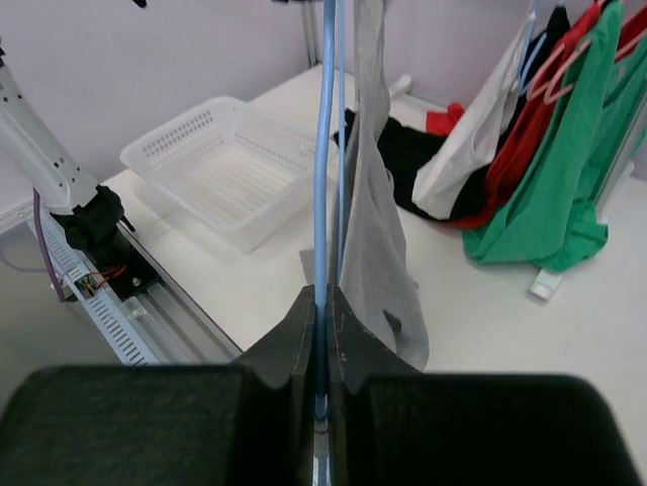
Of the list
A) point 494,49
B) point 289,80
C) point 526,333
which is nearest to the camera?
point 526,333

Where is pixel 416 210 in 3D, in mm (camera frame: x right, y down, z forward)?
(161, -67, 695)

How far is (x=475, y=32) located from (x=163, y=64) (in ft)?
2.215

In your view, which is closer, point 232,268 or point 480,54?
point 232,268

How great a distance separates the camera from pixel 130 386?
0.109ft

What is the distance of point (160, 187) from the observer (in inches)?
25.51

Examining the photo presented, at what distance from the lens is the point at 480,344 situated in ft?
1.750

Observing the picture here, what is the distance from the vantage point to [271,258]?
0.664 meters

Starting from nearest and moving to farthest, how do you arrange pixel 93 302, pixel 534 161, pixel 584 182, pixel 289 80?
pixel 534 161 → pixel 584 182 → pixel 93 302 → pixel 289 80

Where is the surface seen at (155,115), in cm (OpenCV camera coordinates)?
(-39.8, -31.0, 92.0)

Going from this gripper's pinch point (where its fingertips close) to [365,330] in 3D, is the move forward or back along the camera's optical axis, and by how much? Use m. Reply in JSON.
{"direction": "back", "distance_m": 0.050}

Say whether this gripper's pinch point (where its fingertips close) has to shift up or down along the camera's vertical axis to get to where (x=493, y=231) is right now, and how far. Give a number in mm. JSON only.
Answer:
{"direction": "up", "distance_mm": 41}

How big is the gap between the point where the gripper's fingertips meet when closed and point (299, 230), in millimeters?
556

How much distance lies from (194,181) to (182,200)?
0.675ft

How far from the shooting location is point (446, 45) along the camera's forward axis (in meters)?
0.861

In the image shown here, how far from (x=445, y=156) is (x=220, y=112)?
1.574ft

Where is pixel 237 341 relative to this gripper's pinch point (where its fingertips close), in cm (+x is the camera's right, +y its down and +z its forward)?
(-12.4, 11.7, 41.6)

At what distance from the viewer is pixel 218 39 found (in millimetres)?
941

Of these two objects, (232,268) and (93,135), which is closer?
(232,268)

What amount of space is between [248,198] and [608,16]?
1.919 feet

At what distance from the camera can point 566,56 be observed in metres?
0.371

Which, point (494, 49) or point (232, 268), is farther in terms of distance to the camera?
point (494, 49)

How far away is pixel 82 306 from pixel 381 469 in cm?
72.5

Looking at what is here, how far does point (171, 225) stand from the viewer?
0.740m

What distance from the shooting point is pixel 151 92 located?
34.91 inches

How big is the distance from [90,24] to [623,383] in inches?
41.02

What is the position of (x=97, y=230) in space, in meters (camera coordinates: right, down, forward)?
(-0.338, -0.026, 0.583)
